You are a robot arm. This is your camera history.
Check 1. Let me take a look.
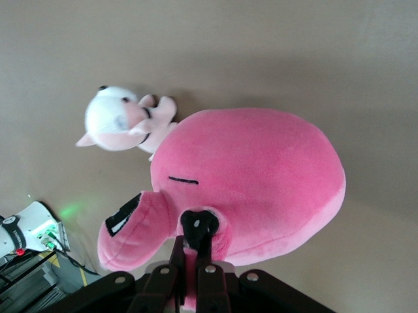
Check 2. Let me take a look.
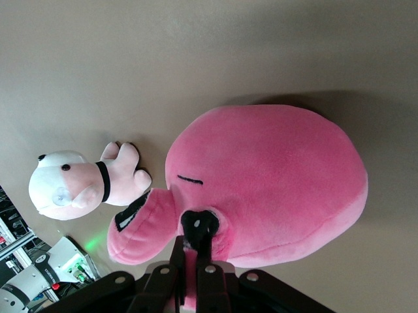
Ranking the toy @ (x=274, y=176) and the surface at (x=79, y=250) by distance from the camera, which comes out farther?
the surface at (x=79, y=250)
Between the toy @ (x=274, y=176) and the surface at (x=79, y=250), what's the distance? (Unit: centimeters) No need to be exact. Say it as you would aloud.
one hundred nine centimetres
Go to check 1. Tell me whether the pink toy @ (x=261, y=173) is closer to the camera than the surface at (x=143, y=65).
yes
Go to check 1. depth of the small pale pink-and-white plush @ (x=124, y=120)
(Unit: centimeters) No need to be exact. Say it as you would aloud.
forty-one centimetres
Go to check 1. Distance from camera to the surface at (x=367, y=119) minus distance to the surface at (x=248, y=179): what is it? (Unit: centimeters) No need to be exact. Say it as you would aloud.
nineteen centimetres
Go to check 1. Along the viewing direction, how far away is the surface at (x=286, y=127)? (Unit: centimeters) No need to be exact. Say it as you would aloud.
twenty-one centimetres
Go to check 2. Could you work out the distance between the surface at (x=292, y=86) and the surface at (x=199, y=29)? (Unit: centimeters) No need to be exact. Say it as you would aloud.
twelve centimetres
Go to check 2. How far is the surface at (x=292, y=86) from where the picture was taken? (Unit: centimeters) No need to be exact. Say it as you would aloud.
twenty-six centimetres
